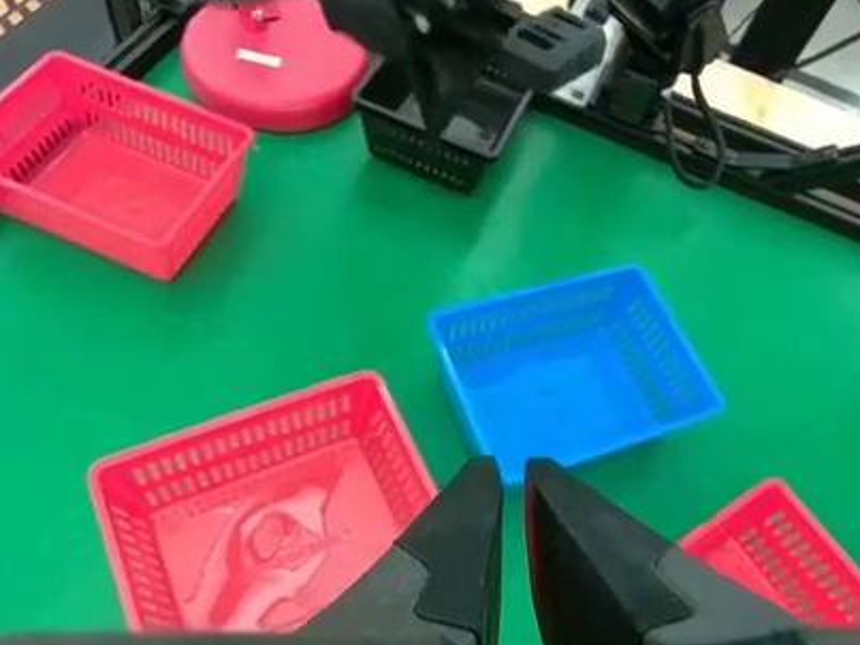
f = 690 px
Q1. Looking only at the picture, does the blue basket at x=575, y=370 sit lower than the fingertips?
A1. no

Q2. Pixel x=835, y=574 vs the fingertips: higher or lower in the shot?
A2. lower

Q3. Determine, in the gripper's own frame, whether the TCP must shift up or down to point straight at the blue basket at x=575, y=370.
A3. down

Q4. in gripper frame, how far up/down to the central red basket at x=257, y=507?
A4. down 150 millimeters

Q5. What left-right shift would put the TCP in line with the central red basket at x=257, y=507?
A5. left 119 millimeters

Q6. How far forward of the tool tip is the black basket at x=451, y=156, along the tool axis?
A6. 418 millimeters

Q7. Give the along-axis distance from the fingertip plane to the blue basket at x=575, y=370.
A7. 341 millimeters

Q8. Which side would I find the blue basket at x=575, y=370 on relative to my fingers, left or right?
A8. right

